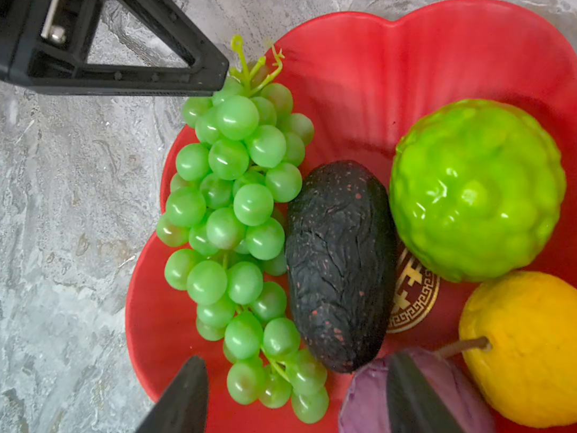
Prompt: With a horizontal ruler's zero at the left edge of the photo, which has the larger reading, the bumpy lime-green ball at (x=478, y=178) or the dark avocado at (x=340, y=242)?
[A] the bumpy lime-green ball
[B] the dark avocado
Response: A

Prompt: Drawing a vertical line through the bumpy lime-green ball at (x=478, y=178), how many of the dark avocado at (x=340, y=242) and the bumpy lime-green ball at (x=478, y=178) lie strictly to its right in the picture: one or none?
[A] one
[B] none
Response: B

